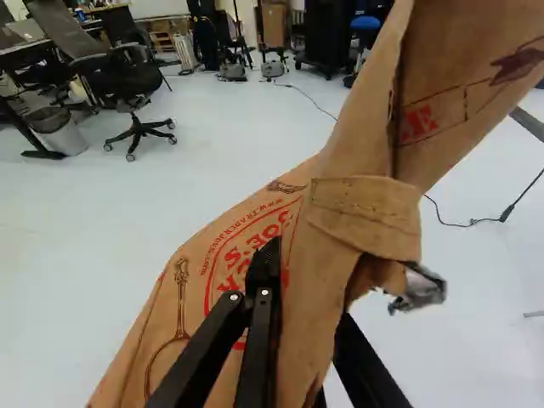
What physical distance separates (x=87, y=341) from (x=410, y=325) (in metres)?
1.445

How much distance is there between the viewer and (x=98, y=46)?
1.536 m

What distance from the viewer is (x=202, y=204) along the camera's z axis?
143.5 cm

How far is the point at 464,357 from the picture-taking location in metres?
0.774

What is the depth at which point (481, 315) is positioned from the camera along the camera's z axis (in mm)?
868

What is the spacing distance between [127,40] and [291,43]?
3.262m

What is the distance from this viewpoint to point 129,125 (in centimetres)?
240.8

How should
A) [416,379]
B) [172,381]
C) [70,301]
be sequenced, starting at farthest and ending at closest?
[70,301]
[416,379]
[172,381]

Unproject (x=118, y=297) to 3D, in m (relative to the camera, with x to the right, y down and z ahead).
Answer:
(-0.820, 0.426, 1.009)

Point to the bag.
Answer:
(365, 127)

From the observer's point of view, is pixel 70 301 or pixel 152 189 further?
pixel 152 189

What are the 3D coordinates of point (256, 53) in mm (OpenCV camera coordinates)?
(-537, -3598, 4516)

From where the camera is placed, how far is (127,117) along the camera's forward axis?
2.561m

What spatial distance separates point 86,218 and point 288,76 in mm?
3342

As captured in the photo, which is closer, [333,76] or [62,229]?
[62,229]

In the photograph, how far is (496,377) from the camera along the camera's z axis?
71.7 cm

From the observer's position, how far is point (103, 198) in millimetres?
1530

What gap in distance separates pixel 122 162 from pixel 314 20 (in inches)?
126.38
